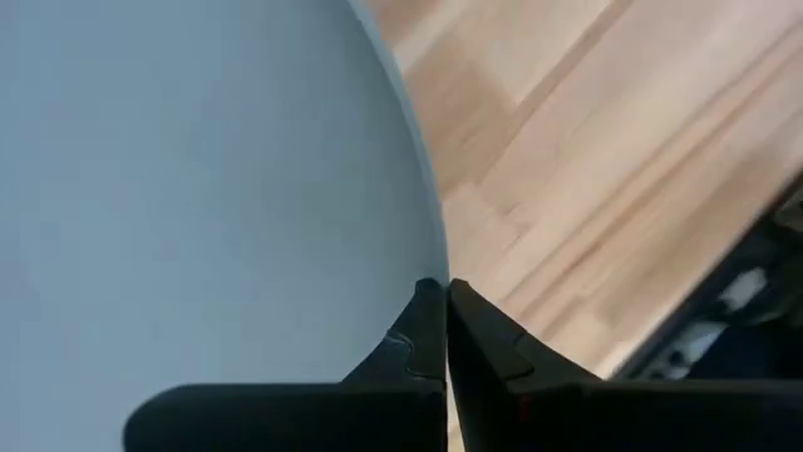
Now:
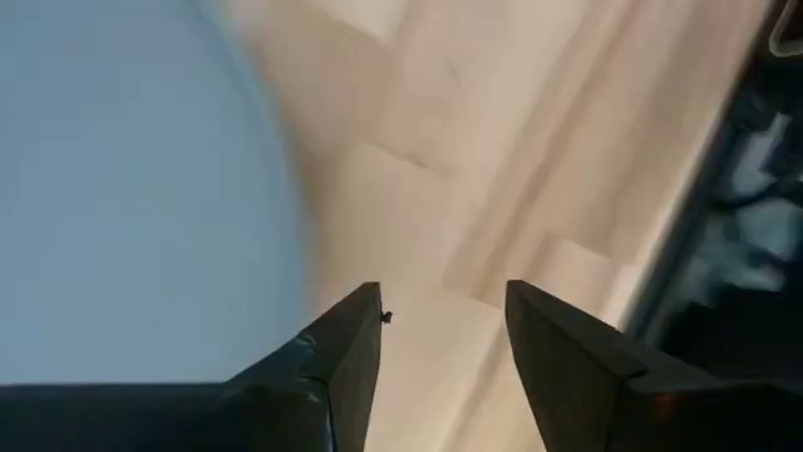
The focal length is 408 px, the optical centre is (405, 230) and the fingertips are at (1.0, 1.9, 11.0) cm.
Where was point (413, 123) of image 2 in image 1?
[509, 181]
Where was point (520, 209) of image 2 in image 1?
[566, 271]
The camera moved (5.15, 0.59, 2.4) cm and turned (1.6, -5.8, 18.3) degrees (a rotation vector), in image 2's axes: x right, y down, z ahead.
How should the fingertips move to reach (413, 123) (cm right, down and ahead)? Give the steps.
Same point in image 1: (509, 181)
Lens distortion: small
Corrected for the turn = (509, 181) rotated by (-1.6, 5.8, -18.3) degrees = (533, 154)
Shift in x = 533 − 413 = 120 px
Pixels from centre = 533 − 405 = 128 px
Depth = (focal length × move right − pixels from centre × move ahead) ÷ shift = (408 × 5.15 − 128 × 2.4) ÷ 120 = (2101.2 − 307.2) ÷ 120 = 1794 ÷ 120 = 14.9 cm
Right of the camera = (x − centre x) × depth ÷ focal length = (413 − 405) × 14.9 ÷ 408 = 0.3 cm
Down from the camera = (y − centre y) × depth ÷ focal length = (123 − 230) × 14.9 ÷ 408 = -3.9 cm
From the fingertips = (right, down, depth) − fingertips = (0.3, -3.9, 14.9) − (1.0, 1.9, 11.0) = (-0.7, -5.8, 3.9) cm
Would the fingertips close on that exact spot? no
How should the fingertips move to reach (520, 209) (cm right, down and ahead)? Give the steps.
Same point in image 1: (566, 271)
Lens distortion: small
Corrected for the turn = (566, 271) rotated by (-1.6, 5.8, -18.3) degrees = (622, 223)
Shift in x = 622 − 520 = 102 px
Pixels from centre = 622 − 405 = 217 px
Depth = (focal length × move right − pixels from centre × move ahead) ÷ shift = (408 × 5.15 − 217 × 2.4) ÷ 102 = (2101.2 − 520.8) ÷ 102 = 1580.4 ÷ 102 = 15.5 cm
Right of the camera = (x − centre x) × depth ÷ focal length = (520 − 405) × 15.5 ÷ 408 = 4.4 cm
Down from the camera = (y − centre y) × depth ÷ focal length = (209 − 230) × 15.5 ÷ 408 = -0.8 cm
From the fingertips = (right, down, depth) − fingertips = (4.4, -0.8, 15.5) − (1.0, 1.9, 11.0) = (3.4, -2.7, 4.5) cm
Would the fingertips close on that exact spot? no
